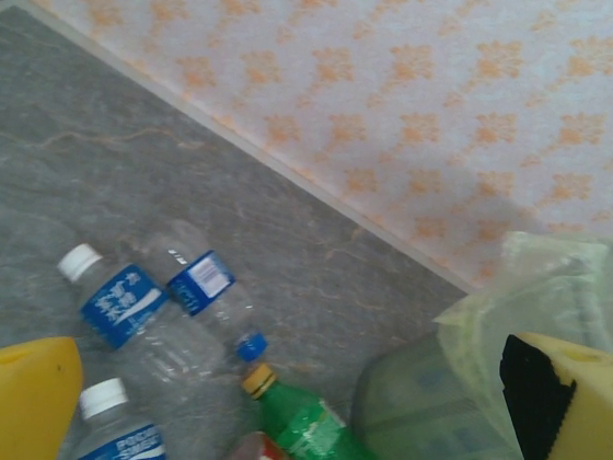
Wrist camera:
<question>If a cover slid in from the right edge of the image, would the orange cap at (262, 377) be hidden before or after the white-capped bottle at (120, 435)?</question>
<answer>before</answer>
<question>To pass between the blue-capped bottle at (176, 254) and the green bottle at (301, 424) without going around either, which side of the green bottle at (301, 424) should the fingers skim past, left or right?</question>
<answer>left</answer>
<question>If this picture were projected onto a screen, which side would the white-capped bottle at (120, 435) be on for the audience in front: right or left?</question>
<answer>left</answer>
<question>To measure how far the blue-capped bottle at (176, 254) is from the gripper, holding the tape's zero end at the gripper, which way would the tape run as seen from the camera, right or left?</question>
<answer>left</answer>
<question>Suppose the image is a map with north at the top. Is the blue-capped bottle at (176, 254) north of the green bottle at (301, 424)?</question>
<answer>yes</answer>
